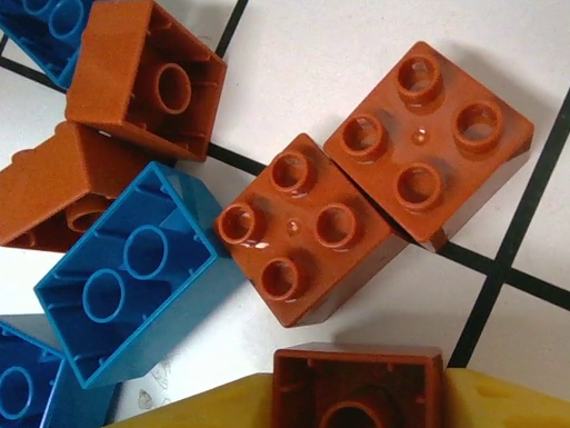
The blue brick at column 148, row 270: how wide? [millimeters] about 36 millimeters
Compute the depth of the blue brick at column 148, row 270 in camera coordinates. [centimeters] about 10.7 centimeters
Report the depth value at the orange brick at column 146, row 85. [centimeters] about 11.0 centimeters
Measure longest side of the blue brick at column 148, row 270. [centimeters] about 5.1 centimeters
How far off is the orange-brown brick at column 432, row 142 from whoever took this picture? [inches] about 3.5 inches
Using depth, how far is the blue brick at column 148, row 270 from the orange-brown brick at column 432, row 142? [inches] about 2.9 inches
